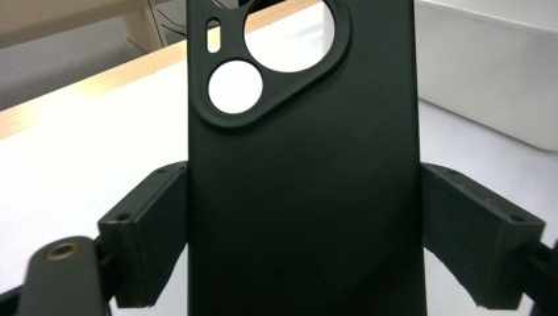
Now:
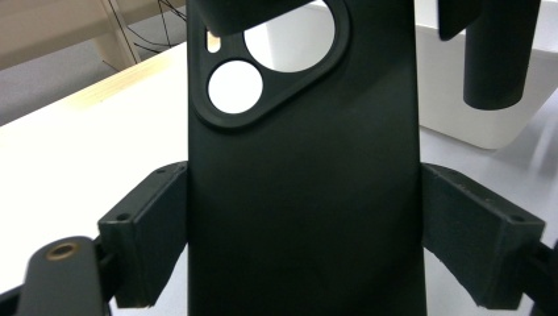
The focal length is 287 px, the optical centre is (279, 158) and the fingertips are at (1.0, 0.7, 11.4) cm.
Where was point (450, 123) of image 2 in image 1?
[510, 121]
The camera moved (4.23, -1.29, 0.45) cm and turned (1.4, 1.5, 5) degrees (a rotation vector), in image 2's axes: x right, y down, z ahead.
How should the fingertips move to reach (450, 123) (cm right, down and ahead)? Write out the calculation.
Match in image 1: (510, 121)
Lens distortion: small
Corrected for the turn = (510, 121) rotated by (-1.4, -1.5, -5) degrees = (493, 110)
Parallax in x = 493 - 450 = 43 px
Pixels from centre = 493 - 279 = 214 px
Depth = (focal length * move right - pixels from centre * move ahead) / parallax = (287 * 4.23 - 214 * 0.45) / 43 = (1214.01 - 96.3) / 43 = 1117.71 / 43 = 26.0 cm
Right of the camera ~ 15.7 cm
Down from the camera ~ -3.2 cm
Offset = (right, down, depth) - fingertips = (15.7, -3.2, 26.0) - (1.0, 0.7, 11.4) = (14.7, -3.9, 14.6) cm
Between the fingers? no
